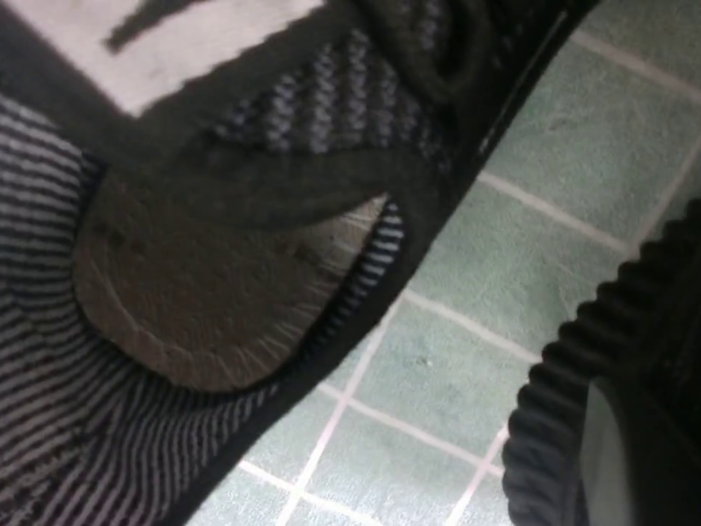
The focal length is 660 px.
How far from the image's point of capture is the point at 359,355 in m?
0.203

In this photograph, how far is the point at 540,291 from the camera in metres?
0.185

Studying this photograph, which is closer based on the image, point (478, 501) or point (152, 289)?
point (152, 289)

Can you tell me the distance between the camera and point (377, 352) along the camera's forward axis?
0.202 metres

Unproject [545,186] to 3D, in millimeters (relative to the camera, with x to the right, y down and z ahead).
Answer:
(52, -20, 176)

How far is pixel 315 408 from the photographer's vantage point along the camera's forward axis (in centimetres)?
21.1

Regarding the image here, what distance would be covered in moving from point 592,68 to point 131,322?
131mm

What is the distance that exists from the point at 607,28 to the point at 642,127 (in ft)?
0.085

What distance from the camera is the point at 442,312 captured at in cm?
19.3

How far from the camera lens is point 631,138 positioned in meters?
0.168

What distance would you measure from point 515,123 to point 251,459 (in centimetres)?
13.6

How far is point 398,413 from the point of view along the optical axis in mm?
206

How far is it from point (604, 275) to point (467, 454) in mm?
71

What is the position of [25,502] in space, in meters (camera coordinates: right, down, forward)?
(-0.057, 0.042, 0.119)

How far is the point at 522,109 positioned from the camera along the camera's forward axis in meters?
0.171

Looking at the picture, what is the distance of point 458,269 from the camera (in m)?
0.188

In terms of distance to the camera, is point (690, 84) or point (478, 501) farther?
point (478, 501)

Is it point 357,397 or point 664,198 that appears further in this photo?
point 357,397

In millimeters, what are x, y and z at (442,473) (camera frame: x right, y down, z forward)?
(29, 67, 209)

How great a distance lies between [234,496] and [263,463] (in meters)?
0.018
